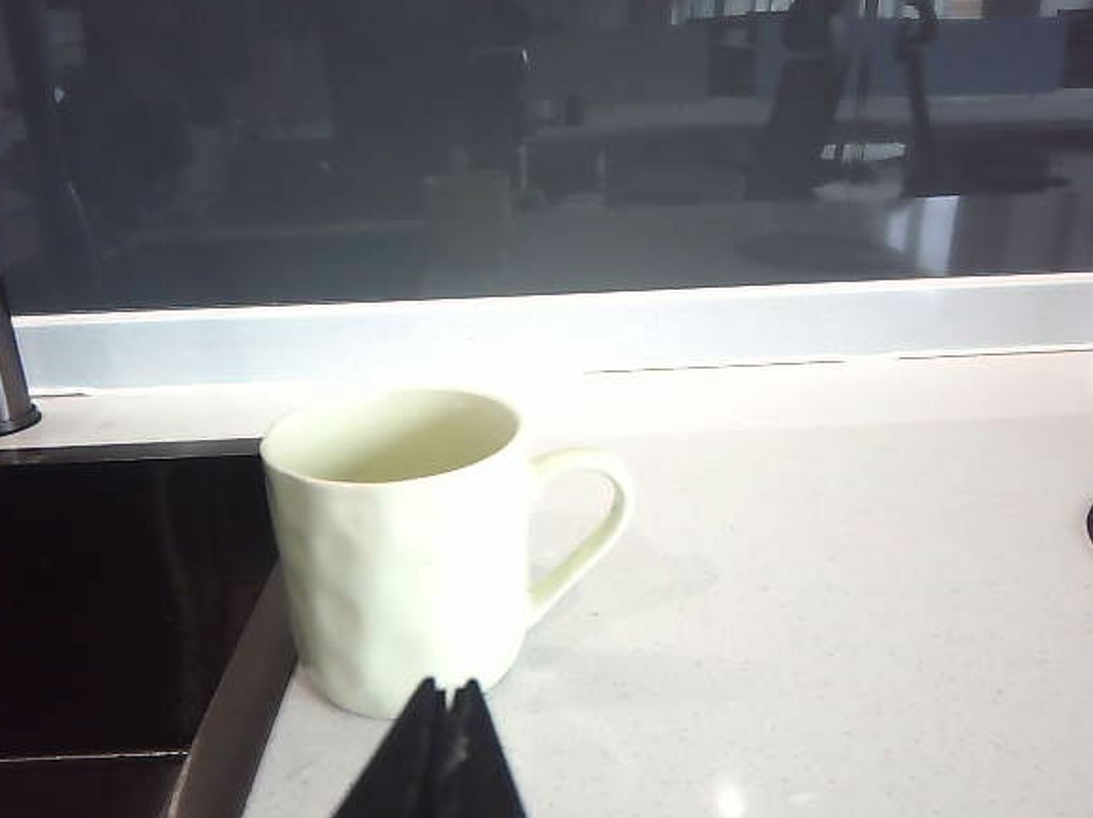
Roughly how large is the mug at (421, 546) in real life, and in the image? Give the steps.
Physical span ~ 12.0 cm
Edges: (285, 571), (631, 509)
Span in pixels = sqrt((631 - 285)**2 + (571 - 509)**2) = 352 px
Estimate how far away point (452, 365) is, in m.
0.618
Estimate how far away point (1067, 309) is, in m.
0.633
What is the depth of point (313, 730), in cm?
28.7
